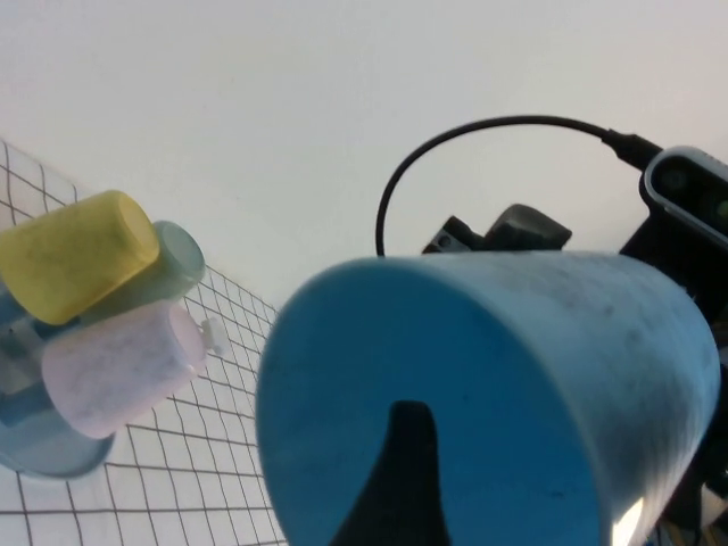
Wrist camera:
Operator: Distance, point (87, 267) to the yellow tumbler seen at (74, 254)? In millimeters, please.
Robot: Straight line: 11 millimeters.
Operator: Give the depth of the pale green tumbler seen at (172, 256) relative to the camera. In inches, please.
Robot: 18.5 inches.
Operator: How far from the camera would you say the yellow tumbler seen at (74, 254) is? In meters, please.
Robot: I'd say 0.433 meters.
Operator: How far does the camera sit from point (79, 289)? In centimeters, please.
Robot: It's about 44.3 centimeters away.
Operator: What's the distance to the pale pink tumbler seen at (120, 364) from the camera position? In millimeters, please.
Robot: Approximately 422 millimeters.
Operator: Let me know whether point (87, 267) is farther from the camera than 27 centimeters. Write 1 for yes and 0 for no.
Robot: 1
